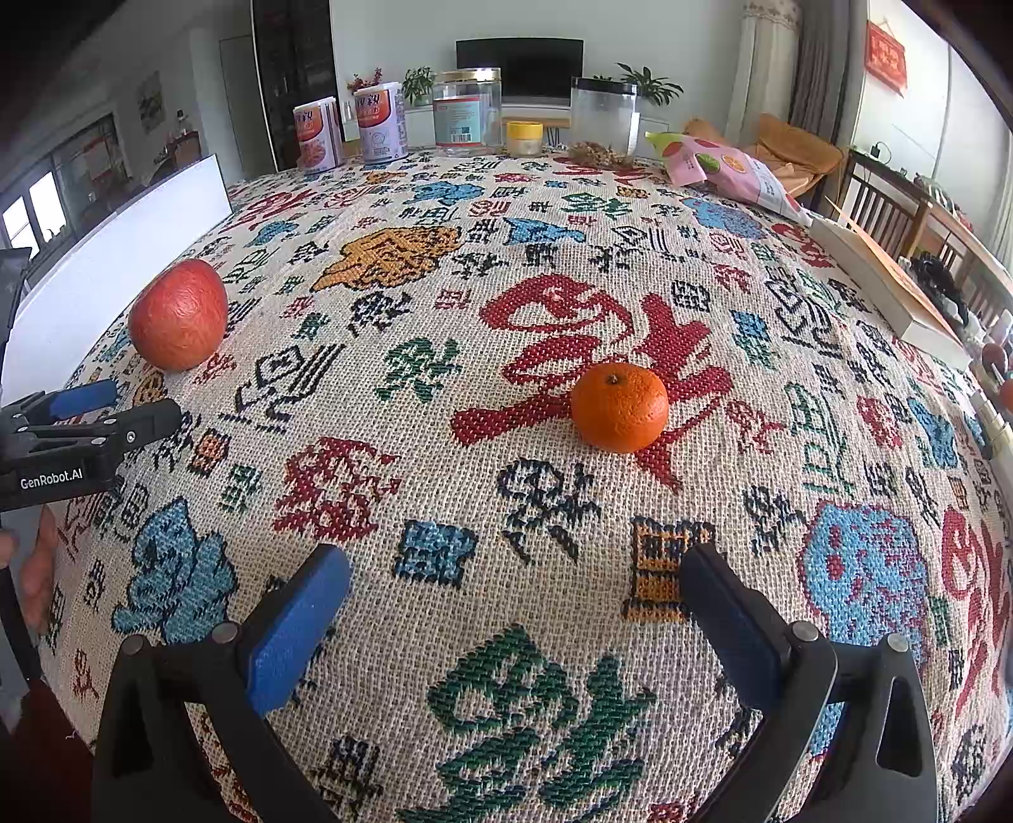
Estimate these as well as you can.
Question: For my depth test, please say which of the orange tangerine and the beige woven cloth is the farther object.
Answer: the beige woven cloth

Question: The orange tangerine: how wide?
Answer: approximately 0.034 meters

